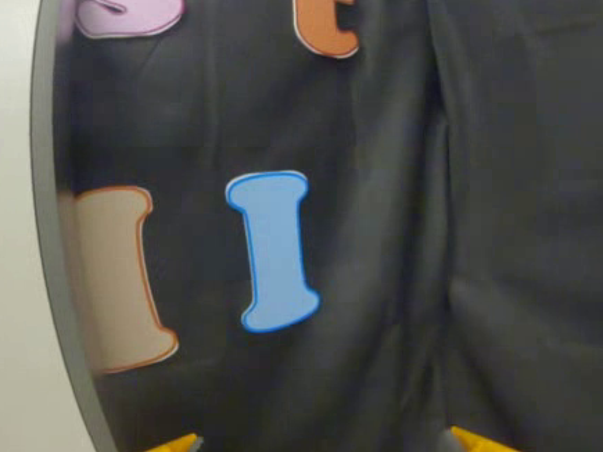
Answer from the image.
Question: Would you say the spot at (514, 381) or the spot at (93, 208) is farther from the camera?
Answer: the spot at (514, 381)

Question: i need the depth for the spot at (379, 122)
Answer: approximately 85.1 centimeters

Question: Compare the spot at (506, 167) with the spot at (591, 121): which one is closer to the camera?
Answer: the spot at (591, 121)

